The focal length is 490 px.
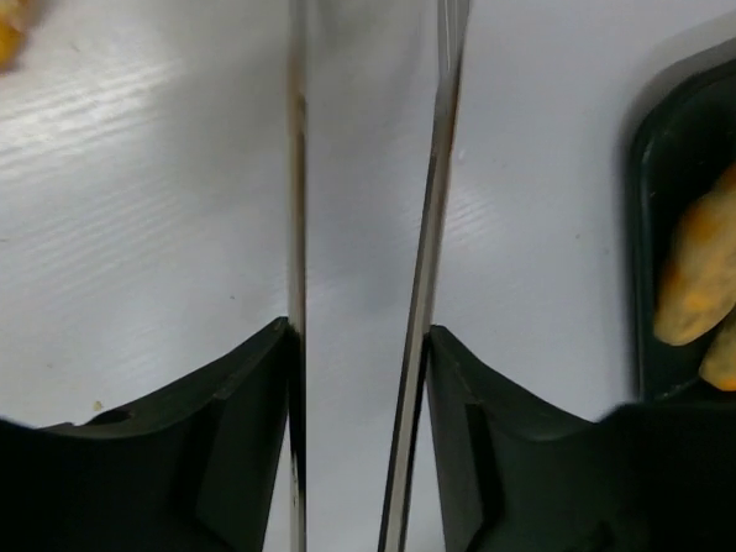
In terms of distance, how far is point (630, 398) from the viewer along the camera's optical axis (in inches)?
12.70

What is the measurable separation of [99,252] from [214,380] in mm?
120

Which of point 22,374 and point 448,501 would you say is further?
point 22,374

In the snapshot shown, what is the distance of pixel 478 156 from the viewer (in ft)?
0.70

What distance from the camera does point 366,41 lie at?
0.593 ft

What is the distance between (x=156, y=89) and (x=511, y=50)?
139mm

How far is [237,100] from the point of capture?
0.582ft

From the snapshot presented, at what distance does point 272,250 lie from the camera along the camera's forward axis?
206 mm

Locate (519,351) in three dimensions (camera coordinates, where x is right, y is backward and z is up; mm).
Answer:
(86, -273, -43)

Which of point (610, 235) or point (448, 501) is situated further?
point (610, 235)

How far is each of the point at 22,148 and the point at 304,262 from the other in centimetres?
10.8

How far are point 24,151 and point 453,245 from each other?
0.17m

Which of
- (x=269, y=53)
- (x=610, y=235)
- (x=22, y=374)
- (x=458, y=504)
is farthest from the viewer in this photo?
(x=610, y=235)

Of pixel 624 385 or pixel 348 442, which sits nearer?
pixel 348 442

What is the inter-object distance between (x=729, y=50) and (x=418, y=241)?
175 mm

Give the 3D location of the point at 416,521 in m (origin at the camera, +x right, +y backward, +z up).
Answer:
(0.032, -0.315, -0.161)

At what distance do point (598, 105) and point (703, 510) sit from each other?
0.23 metres

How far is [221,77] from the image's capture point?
173mm

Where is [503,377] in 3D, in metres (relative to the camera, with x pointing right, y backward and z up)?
(0.028, -0.099, -0.021)

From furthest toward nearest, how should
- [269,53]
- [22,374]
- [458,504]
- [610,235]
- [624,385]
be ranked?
1. [624,385]
2. [610,235]
3. [22,374]
4. [269,53]
5. [458,504]

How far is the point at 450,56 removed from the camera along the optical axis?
0.628 feet

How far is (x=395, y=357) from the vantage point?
0.25m

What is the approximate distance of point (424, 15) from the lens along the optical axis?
182 mm
